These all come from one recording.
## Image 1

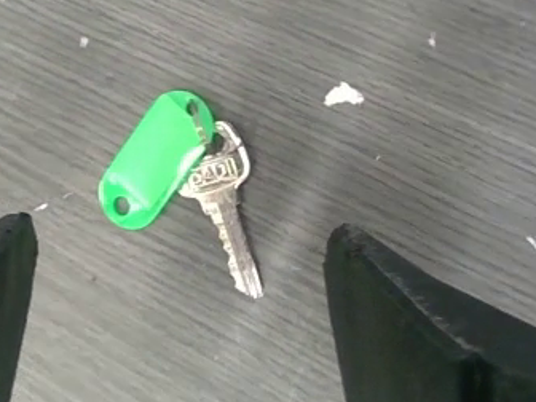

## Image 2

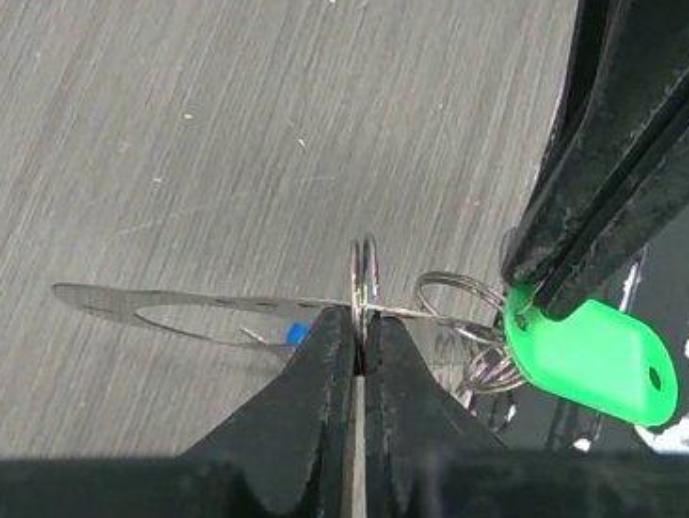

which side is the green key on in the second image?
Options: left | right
right
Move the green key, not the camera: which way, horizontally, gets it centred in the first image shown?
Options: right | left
right
